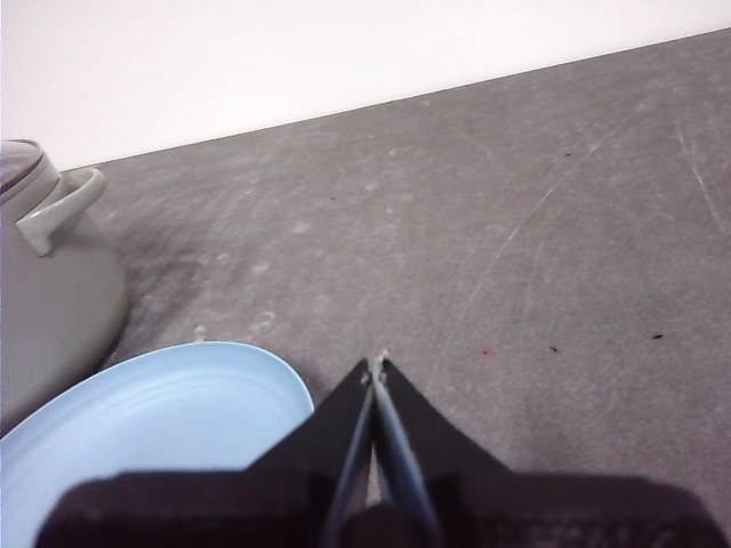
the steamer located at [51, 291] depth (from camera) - 12.3 in
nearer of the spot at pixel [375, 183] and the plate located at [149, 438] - the plate located at [149, 438]
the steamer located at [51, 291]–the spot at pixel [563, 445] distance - 11.8 in
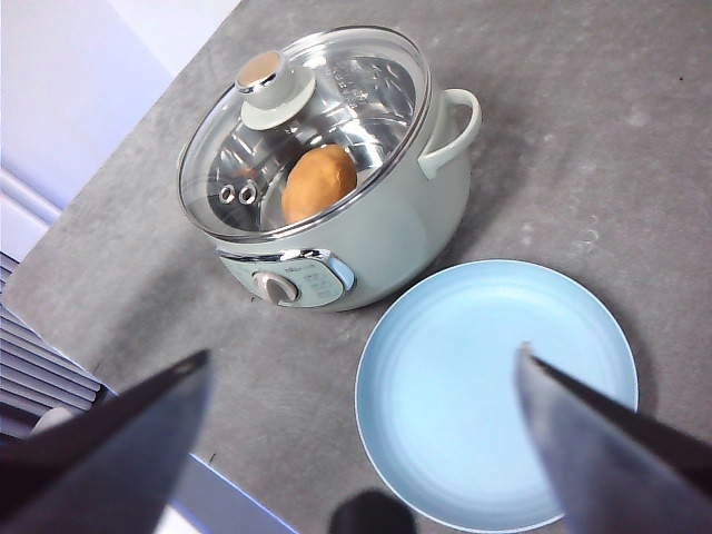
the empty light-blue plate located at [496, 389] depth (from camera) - 14.7 in
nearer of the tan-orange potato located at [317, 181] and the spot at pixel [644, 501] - the spot at pixel [644, 501]
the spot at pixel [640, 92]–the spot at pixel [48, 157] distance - 55.1 in
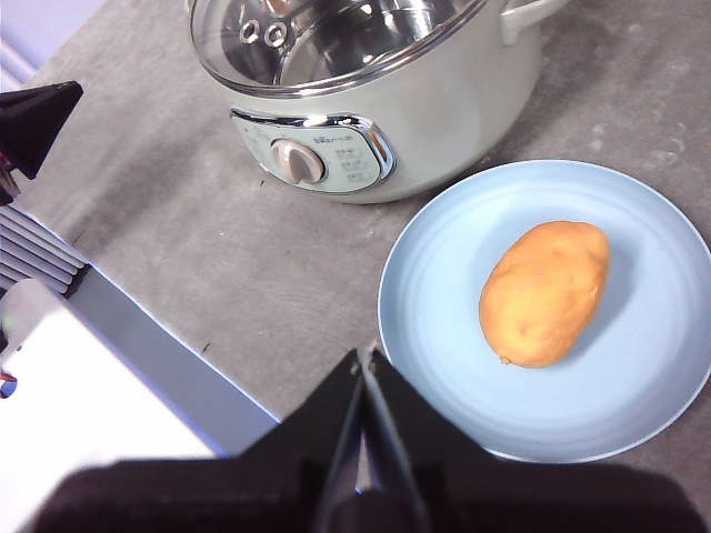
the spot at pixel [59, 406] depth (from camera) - 16.9 in
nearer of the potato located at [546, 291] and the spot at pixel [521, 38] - the potato located at [546, 291]
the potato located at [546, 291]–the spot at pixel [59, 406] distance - 16.0 in
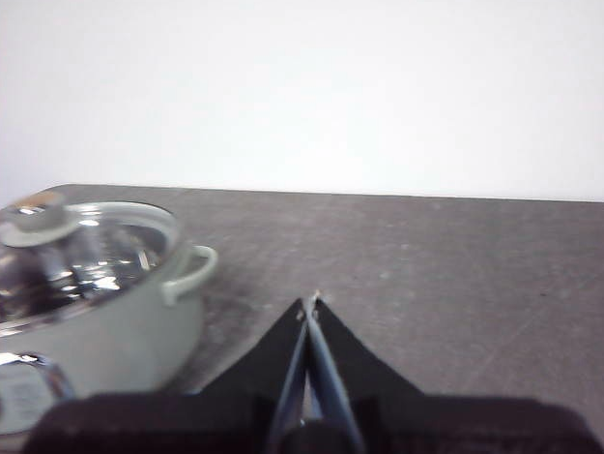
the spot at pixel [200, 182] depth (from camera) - 36.7 in
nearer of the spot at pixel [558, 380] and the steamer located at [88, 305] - the steamer located at [88, 305]
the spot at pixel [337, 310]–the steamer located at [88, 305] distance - 10.9 in
